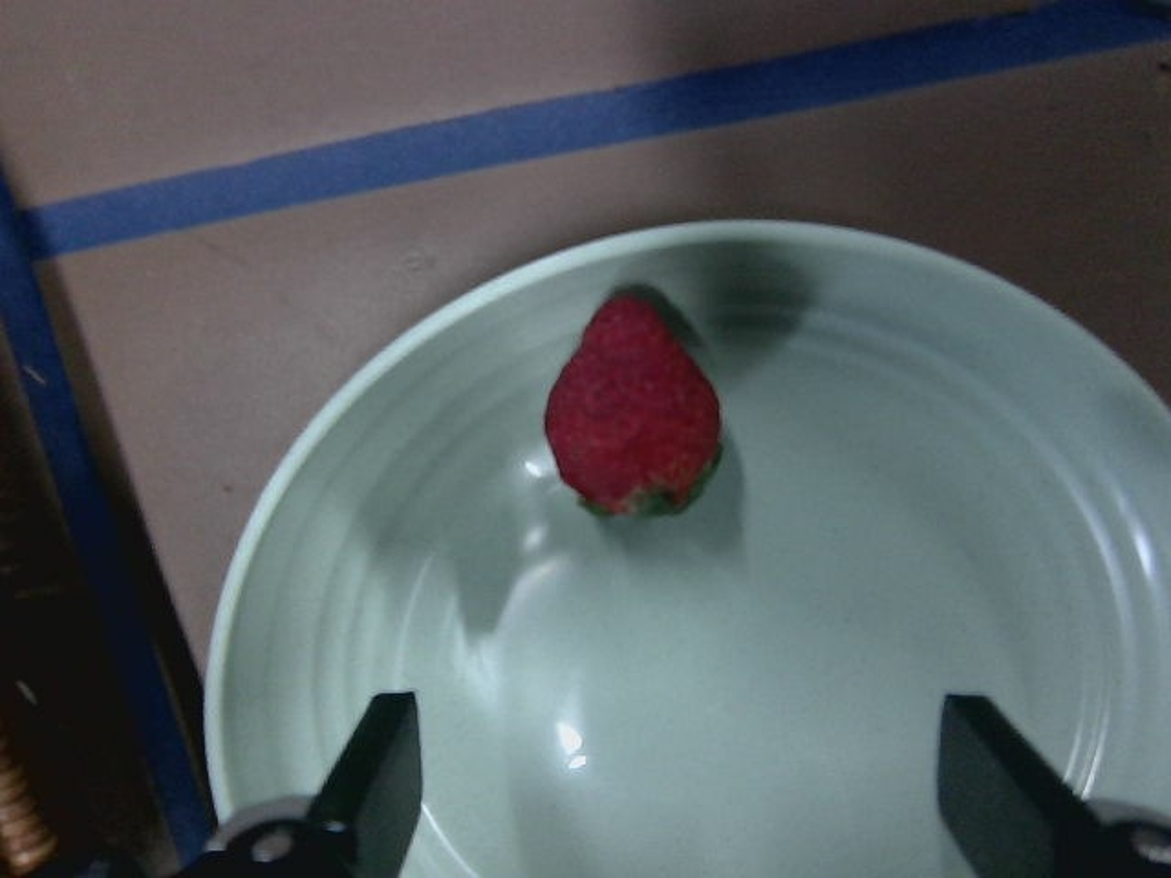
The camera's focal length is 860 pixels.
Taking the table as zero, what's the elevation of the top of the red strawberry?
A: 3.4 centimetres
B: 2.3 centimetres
A

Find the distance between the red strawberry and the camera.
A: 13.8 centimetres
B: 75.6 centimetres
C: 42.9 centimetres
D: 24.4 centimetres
A

